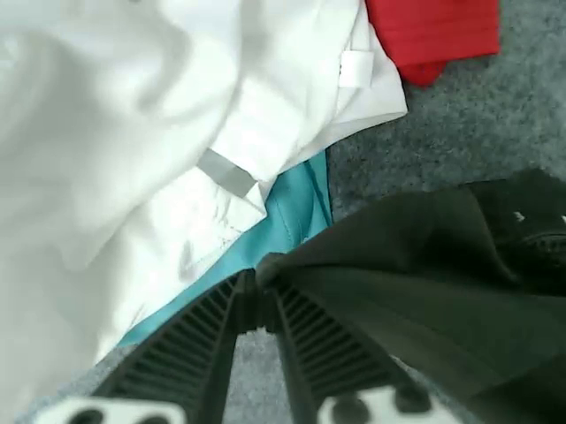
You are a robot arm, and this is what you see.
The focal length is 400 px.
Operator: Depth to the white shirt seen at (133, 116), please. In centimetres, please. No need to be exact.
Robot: Approx. 12 centimetres
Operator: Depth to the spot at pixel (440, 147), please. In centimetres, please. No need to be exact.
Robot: Approx. 20 centimetres
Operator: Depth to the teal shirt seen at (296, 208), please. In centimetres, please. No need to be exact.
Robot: Approx. 18 centimetres
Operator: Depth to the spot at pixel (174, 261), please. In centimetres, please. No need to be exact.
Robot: Approx. 16 centimetres
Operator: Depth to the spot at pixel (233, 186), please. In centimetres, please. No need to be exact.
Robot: Approx. 16 centimetres
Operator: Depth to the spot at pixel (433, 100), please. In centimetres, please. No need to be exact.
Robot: Approx. 19 centimetres
